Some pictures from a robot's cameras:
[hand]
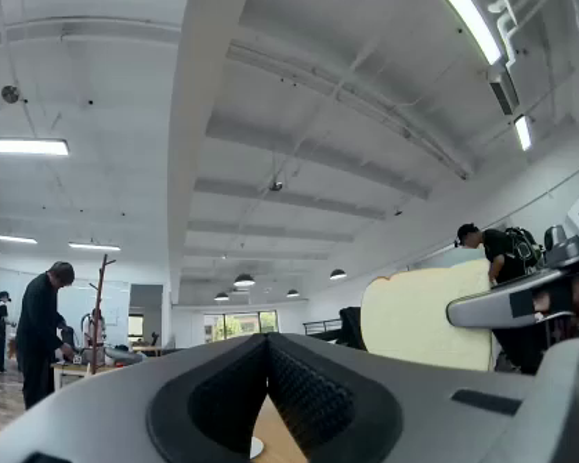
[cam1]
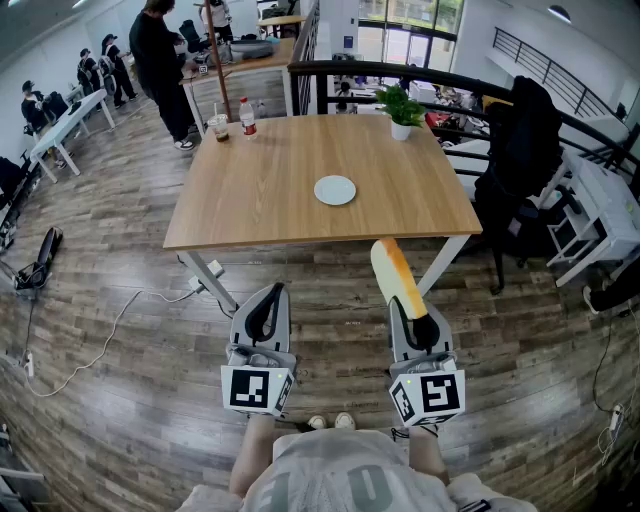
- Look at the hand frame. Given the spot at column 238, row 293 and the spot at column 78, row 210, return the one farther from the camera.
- The spot at column 238, row 293
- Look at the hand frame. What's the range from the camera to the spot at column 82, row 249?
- 3.83 m
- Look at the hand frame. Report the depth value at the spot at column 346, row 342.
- 1.47 m
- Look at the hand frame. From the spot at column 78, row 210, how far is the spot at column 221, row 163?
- 3.71 m
